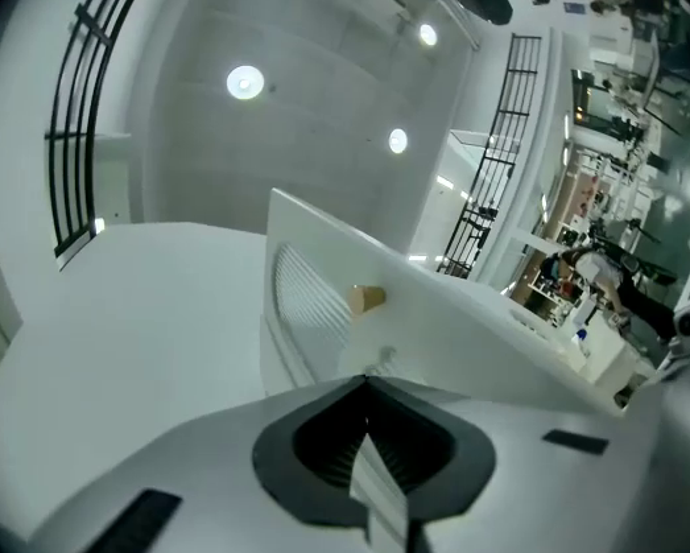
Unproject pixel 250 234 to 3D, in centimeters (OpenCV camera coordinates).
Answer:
(-89.5, -39.4, 177.9)

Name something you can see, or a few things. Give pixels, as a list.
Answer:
- knob (366, 298)

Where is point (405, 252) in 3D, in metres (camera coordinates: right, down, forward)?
(1.919, -0.760, 6.095)

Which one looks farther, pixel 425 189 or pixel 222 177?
pixel 425 189

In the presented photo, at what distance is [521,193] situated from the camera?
315.9 cm

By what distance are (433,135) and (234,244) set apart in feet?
19.204

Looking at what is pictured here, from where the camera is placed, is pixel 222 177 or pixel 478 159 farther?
pixel 478 159

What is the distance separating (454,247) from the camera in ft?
16.491

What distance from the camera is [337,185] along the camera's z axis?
4773mm

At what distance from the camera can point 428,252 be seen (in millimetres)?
6049

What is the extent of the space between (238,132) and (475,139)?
18.611 feet

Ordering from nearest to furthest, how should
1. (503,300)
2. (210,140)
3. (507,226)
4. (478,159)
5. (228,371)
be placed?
1. (228,371)
2. (503,300)
3. (210,140)
4. (507,226)
5. (478,159)

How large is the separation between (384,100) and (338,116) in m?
1.321

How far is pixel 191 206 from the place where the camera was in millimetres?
3495

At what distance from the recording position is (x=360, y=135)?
428.7 centimetres

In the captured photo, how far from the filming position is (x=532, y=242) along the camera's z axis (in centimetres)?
302.8

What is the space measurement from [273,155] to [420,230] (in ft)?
14.095

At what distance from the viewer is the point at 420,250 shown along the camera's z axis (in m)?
5.835
